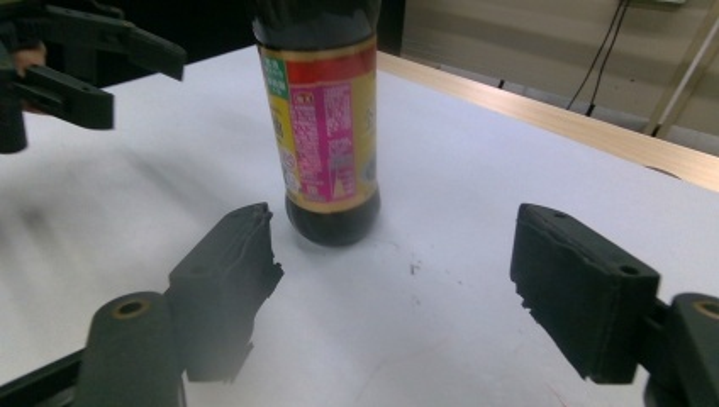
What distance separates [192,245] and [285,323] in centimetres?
9.8

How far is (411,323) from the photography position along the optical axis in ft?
0.679

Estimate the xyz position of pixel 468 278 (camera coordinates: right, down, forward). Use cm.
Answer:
(6.9, 4.7, 23.0)

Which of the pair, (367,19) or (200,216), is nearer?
(367,19)

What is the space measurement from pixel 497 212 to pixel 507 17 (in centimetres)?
139.1

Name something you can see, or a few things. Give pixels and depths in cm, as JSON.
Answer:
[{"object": "bottle", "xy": [328, 138], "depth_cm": 19.7}]

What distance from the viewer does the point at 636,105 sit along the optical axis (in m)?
1.259

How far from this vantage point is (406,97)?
42.9 centimetres

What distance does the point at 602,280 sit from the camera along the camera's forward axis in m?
0.067

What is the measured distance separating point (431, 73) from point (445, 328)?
42.0 centimetres

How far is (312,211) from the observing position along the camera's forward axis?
229 mm

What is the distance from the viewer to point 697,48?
1.087 metres

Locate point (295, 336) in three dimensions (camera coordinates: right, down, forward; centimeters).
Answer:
(-3.5, 7.4, 20.3)

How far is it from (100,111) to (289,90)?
109 millimetres

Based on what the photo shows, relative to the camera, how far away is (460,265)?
238 millimetres

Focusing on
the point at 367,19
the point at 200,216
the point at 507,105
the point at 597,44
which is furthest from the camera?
the point at 597,44

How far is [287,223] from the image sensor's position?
27.3 centimetres

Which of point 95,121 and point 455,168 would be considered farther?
point 455,168
